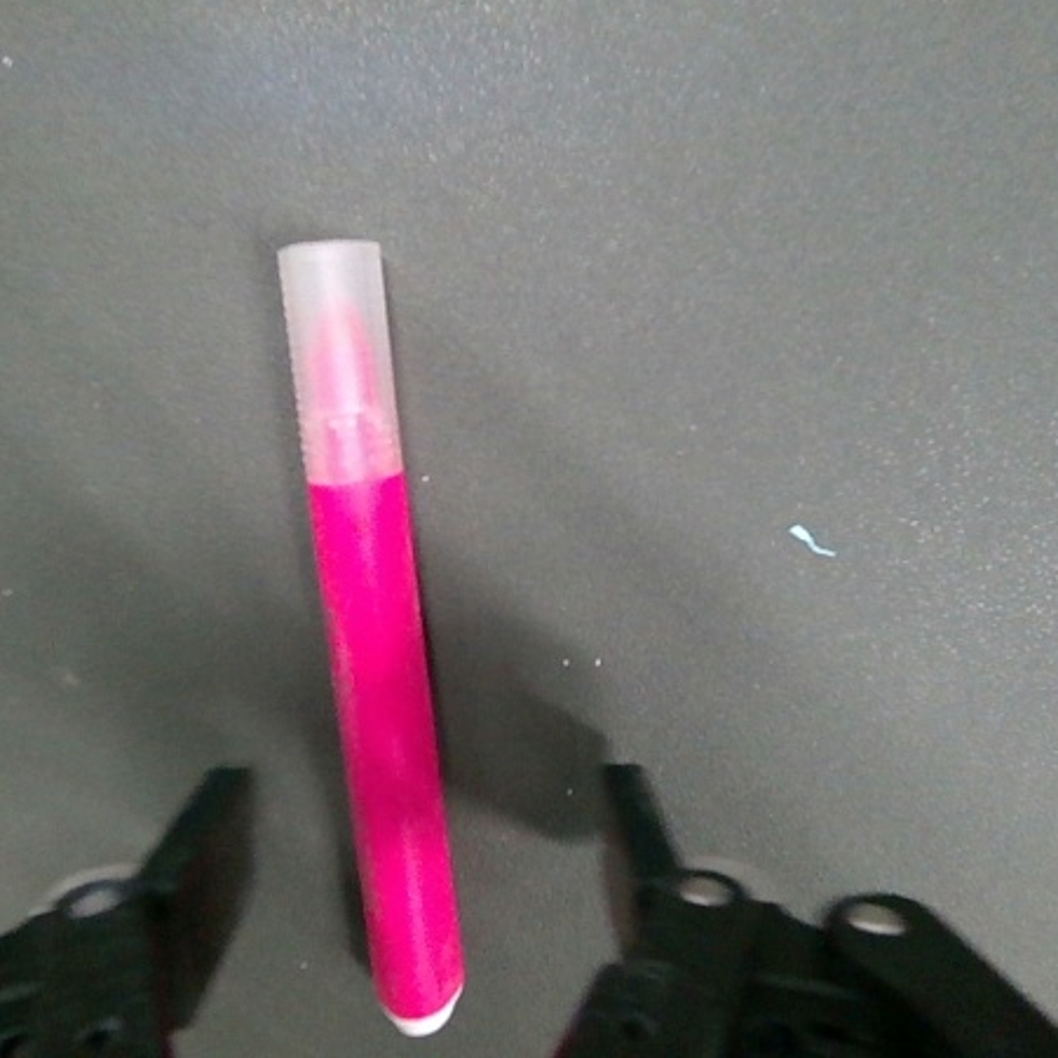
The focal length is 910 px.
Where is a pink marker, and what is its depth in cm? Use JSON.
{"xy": [374, 658], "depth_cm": 14.4}
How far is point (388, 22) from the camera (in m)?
0.14
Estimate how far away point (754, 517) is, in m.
0.15
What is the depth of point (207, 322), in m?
0.14
